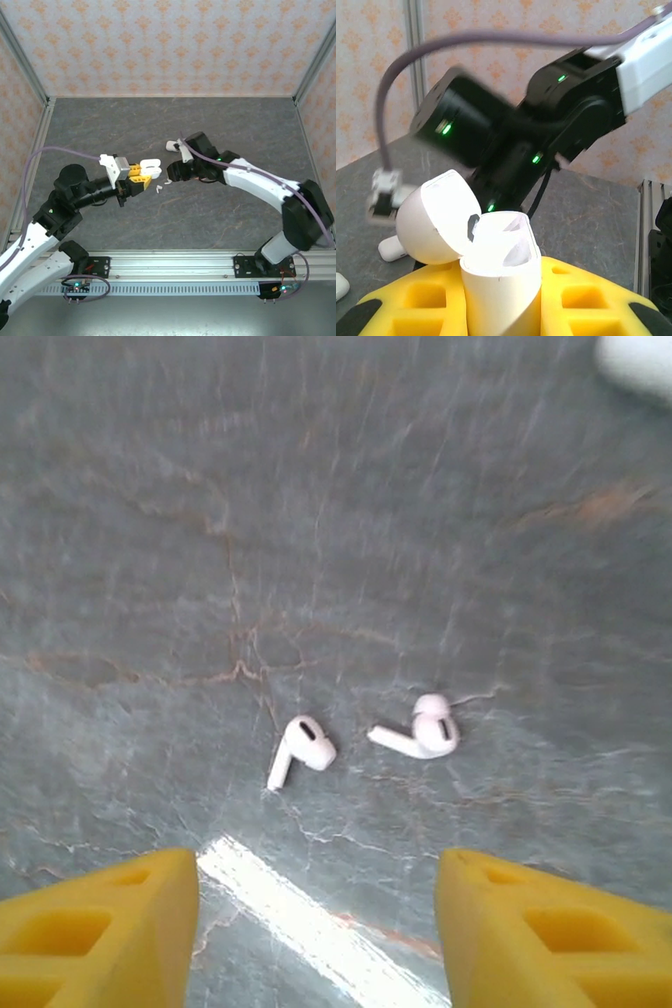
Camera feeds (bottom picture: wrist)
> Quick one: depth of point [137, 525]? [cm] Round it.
27 centimeters
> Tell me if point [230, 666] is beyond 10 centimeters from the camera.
yes
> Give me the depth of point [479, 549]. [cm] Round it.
21 centimeters
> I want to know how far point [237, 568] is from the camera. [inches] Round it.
10 inches
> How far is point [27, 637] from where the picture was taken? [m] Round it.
0.28 meters
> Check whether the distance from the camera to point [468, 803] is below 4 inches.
no
